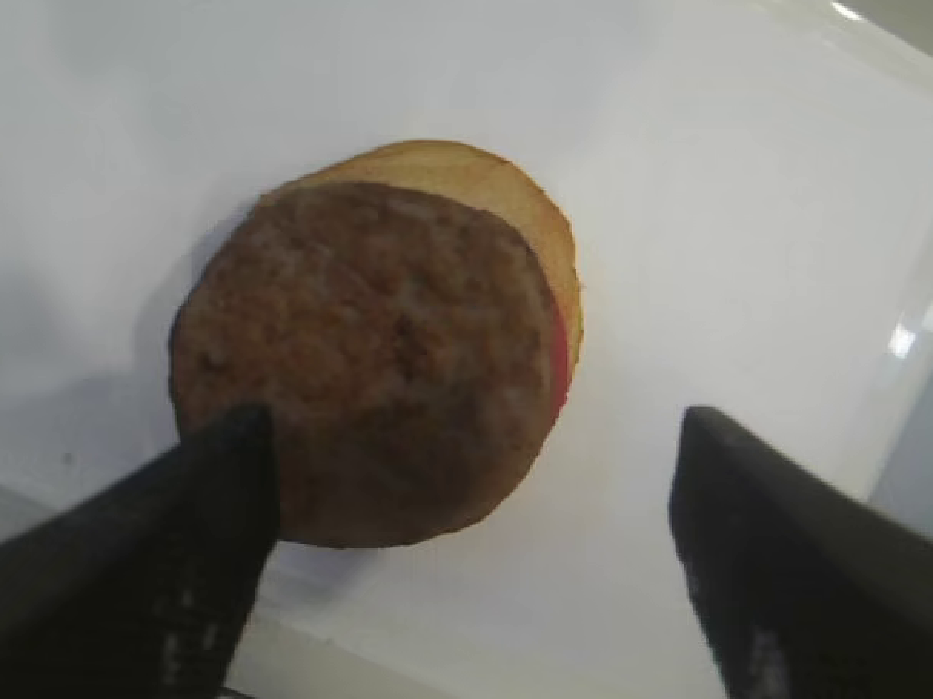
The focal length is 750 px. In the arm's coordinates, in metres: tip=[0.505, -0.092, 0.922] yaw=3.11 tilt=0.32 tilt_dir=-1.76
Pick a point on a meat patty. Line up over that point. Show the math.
Meat patty: at (369, 361)
Where the gripper would land: (465, 402)
Gap right in the picture ≈ -0.022 m
Gap up in the picture ≈ 0.009 m
Picture right, in the arm's axes = (cos(yaw), sin(yaw)) = (cos(3.11), sin(3.11)) = (-1.000, 0.032)
Picture up, in the arm's axes = (-sin(yaw), cos(yaw)) = (-0.032, -1.000)
Move = gap right * picture right + gap up * picture up = -0.022 * (-1.000, 0.032) + 0.009 * (-0.032, -1.000) = (0.022, -0.010) m
Goal = tip + move = (0.505, -0.092) + (0.022, -0.010) = (0.527, -0.102) m
Distance to move = sqrt(0.022^2 + (-0.010)^2) = 0.024 m
Lined up before the move (within 0.02 m)? 0.024 >= 0.02, so no
